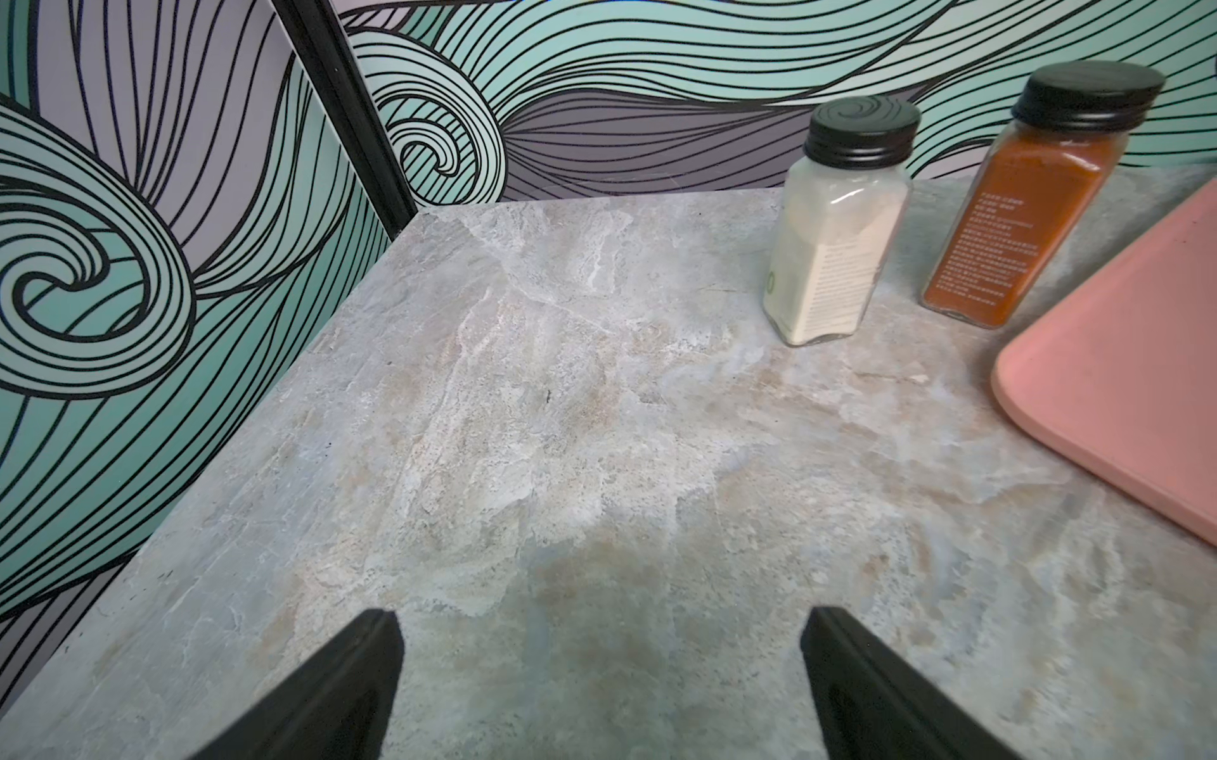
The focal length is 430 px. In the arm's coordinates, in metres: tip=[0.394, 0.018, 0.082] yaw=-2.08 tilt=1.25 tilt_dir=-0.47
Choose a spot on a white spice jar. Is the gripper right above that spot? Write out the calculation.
White spice jar: pixel (833, 228)
Where the gripper would land: (630, 698)
Offset right in the image ≈ 0.106 m
Offset up in the image ≈ 0.152 m
Image right, in the arm's axes = (cos(yaw), sin(yaw)) = (cos(-2.08), sin(-2.08)) = (-0.487, -0.873)
Image up, in the arm's axes = (-sin(yaw), cos(yaw)) = (0.873, -0.487)
Move = offset right × image right + offset up × image up = 0.106 × (-0.487, -0.873) + 0.152 × (0.873, -0.487) = (0.081, -0.167) m
Goal = tip + move = (0.394, 0.018) + (0.081, -0.167) = (0.475, -0.149) m
Distance to move = √(0.081² + (-0.167)²) = 0.186 m
Lined up (within 0.02 m)? 0.186 ≥ 0.02, so no
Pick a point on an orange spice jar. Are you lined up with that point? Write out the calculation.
Orange spice jar: pixel (1046, 198)
Where the gripper would land: (630, 698)
Offset right in the image ≈ 0.197 m
Offset up in the image ≈ 0.154 m
Image right, in the arm's axes = (cos(yaw), sin(yaw)) = (cos(-2.08), sin(-2.08)) = (-0.487, -0.873)
Image up, in the arm's axes = (-sin(yaw), cos(yaw)) = (0.873, -0.487)
Move = offset right × image right + offset up × image up = 0.197 × (-0.487, -0.873) + 0.154 × (0.873, -0.487) = (0.039, -0.247) m
Goal = tip + move = (0.394, 0.018) + (0.039, -0.247) = (0.433, -0.229) m
Distance to move = √(0.039² + (-0.247)²) = 0.250 m
Lined up (within 0.02 m)? 0.250 ≥ 0.02, so no
